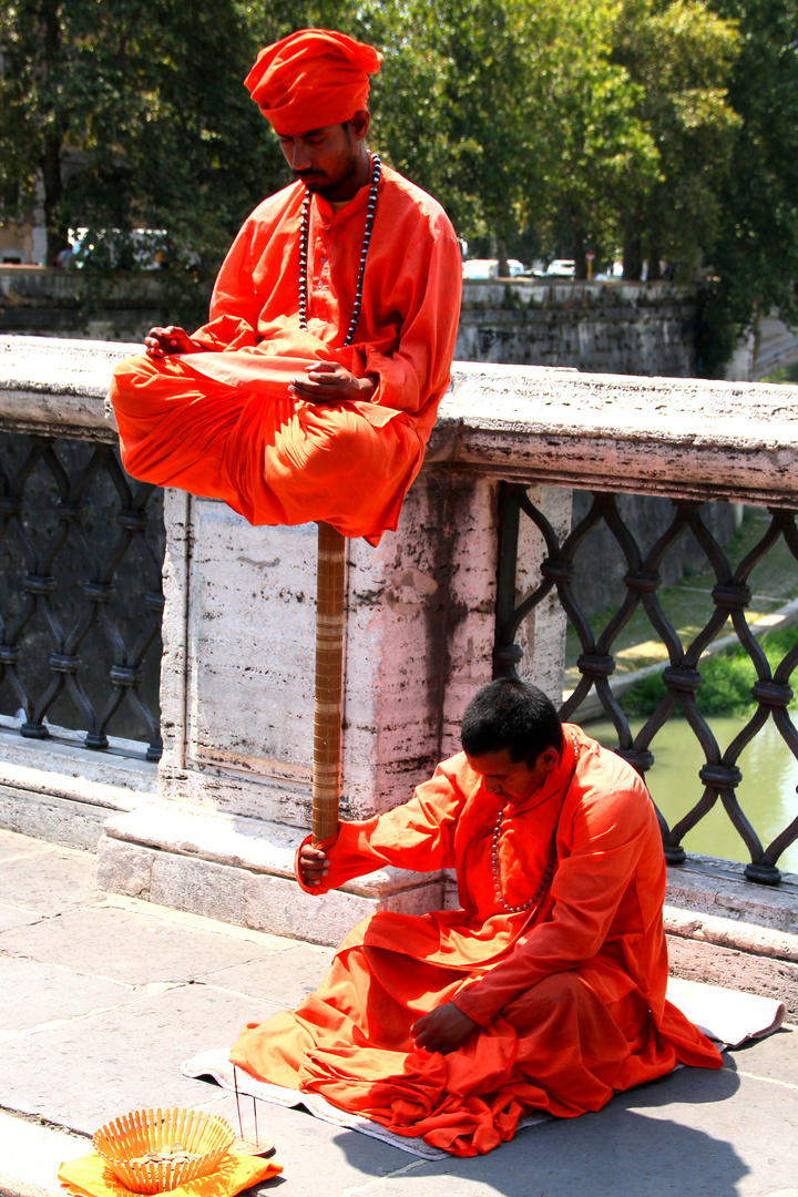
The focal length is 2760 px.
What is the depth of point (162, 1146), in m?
4.465
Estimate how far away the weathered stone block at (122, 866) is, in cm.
703.5
